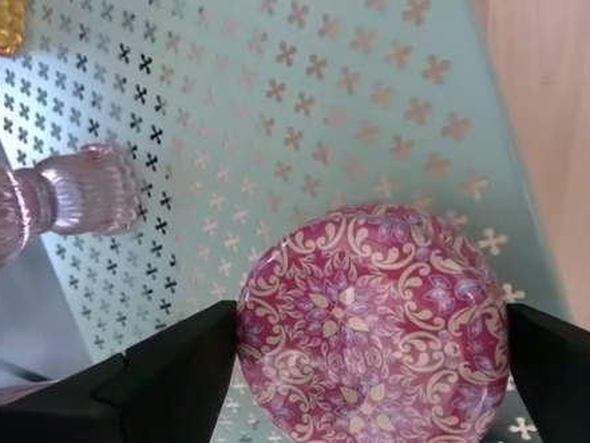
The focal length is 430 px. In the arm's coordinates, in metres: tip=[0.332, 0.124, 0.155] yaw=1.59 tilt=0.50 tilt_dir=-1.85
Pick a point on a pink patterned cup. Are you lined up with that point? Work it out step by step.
Pink patterned cup: pixel (373, 333)
Where the gripper would land: (369, 320)
Gap right in the image ~ 0.005 m
Gap up in the image ~ 0.002 m
Image right, in the arm's axes = (cos(yaw), sin(yaw)) = (cos(1.59), sin(1.59)) = (-0.019, 1.000)
Image up, in the arm's axes = (-sin(yaw), cos(yaw)) = (-1.000, -0.019)
Move = gap right * image right + gap up * image up = 0.005 * (-0.019, 1.000) + 0.002 * (-1.000, -0.019) = (-0.002, 0.005) m
Target = tip + move = (0.332, 0.124) + (-0.002, 0.005) = (0.330, 0.129) m
Distance to move = sqrt((-0.002)**2 + 0.005**2) = 0.005 m
Lined up (within 0.02 m)? 0.005 < 0.02, so yes
